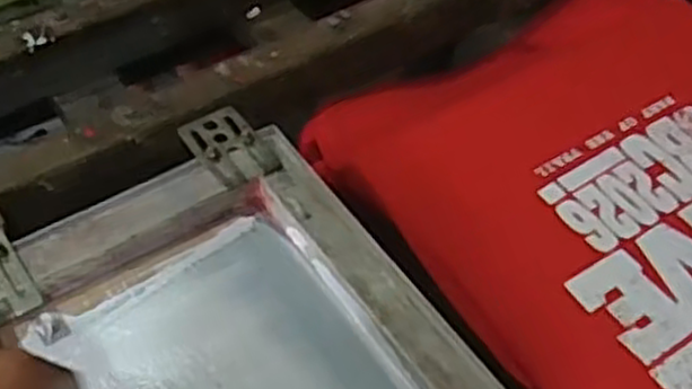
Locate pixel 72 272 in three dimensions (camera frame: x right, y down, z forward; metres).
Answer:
(-0.193, 0.055, 0.590)

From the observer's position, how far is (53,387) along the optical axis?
16.81 inches

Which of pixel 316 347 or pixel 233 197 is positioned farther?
pixel 233 197

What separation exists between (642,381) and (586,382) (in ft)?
0.119

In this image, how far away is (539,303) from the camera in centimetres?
62.2

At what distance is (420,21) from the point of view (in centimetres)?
76.6

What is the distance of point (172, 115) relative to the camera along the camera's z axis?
65.8 centimetres

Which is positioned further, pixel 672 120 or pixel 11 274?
pixel 672 120

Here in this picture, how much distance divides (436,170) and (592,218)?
0.127 metres

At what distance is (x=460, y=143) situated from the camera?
724 millimetres

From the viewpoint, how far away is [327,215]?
24.59 inches

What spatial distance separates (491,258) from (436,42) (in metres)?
0.236

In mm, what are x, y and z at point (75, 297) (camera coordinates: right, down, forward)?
(-194, 73, 595)

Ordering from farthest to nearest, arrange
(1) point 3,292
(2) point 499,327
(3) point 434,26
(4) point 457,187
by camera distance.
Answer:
(3) point 434,26 → (4) point 457,187 → (2) point 499,327 → (1) point 3,292

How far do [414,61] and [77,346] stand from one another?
1.342 ft

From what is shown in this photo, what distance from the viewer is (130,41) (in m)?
0.777

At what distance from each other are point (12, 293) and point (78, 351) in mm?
59

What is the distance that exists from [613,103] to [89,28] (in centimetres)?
46.7

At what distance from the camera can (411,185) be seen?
692mm

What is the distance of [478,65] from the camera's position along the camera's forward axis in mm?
806

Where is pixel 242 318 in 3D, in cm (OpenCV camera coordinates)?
(-7.3, 8.7, 59.2)

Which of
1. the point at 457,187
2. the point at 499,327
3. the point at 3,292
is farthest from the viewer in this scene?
the point at 457,187

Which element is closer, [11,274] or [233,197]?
[11,274]
